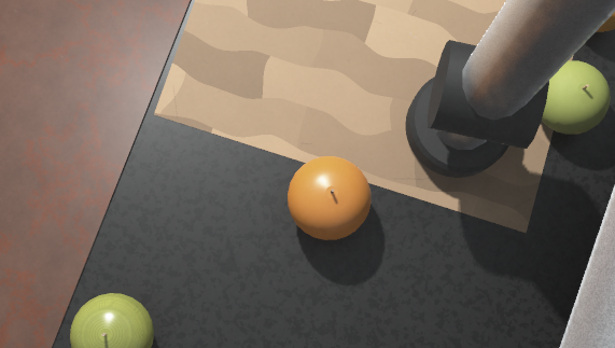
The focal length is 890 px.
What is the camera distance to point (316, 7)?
0.87 meters

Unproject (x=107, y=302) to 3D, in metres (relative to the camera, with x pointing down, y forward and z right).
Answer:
(0.109, 0.761, -0.170)

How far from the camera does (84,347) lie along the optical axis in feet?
2.46

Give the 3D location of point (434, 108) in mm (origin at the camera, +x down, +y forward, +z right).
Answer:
(-54, 727, 104)

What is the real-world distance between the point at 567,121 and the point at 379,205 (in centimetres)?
18.8

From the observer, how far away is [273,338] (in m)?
0.82

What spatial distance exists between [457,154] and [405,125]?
6.2 cm

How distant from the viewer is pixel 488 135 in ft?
2.36

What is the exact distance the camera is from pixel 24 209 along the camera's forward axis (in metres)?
1.45

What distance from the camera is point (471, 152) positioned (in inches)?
32.17

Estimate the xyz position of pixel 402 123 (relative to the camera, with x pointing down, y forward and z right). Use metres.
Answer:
(-0.049, 0.855, 0.091)

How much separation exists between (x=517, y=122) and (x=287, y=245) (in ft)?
0.82

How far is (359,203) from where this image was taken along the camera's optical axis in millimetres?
778

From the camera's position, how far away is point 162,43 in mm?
1506

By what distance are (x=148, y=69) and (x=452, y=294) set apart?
2.728 feet

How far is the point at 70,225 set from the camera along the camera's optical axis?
144.7 cm
